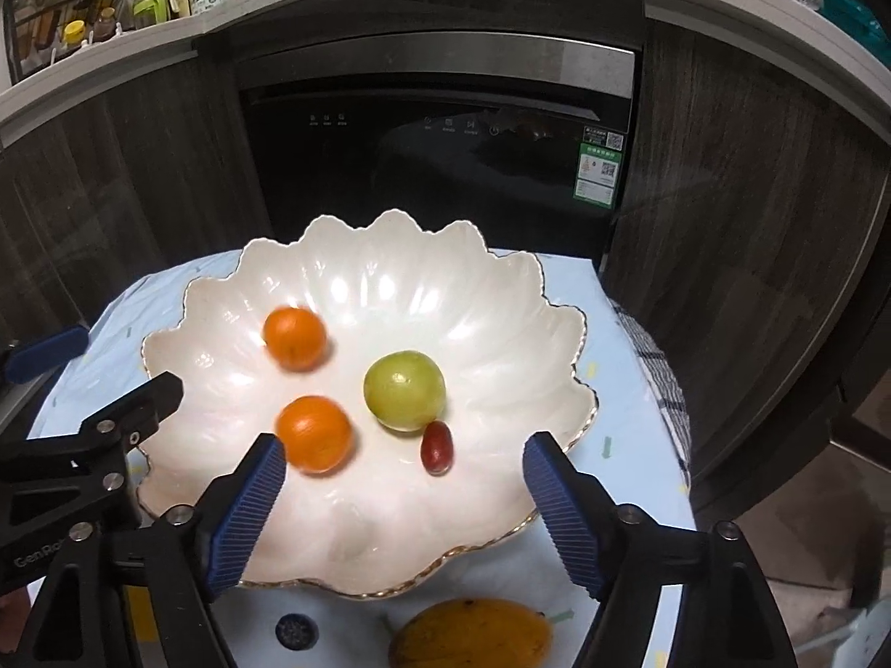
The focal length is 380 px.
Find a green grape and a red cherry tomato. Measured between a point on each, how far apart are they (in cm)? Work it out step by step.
Green grape: pixel (403, 384), depth ≈ 21.0 cm
Red cherry tomato: pixel (437, 439), depth ≈ 21.3 cm
Difference in the image plane ≈ 3.8 cm
Depth difference = 21.3 − 21.0 = 0.3 cm
Straight-line distance = √(difference in the image plane² + depth difference²) = √(3.8² + 0.3²) = 3.8 cm
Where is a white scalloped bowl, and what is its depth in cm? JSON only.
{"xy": [372, 529], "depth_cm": 18.8}
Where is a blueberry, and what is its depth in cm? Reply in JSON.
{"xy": [297, 631], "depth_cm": 14.6}
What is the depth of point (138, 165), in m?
0.451
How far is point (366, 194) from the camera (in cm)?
53.2
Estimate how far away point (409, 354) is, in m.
0.221
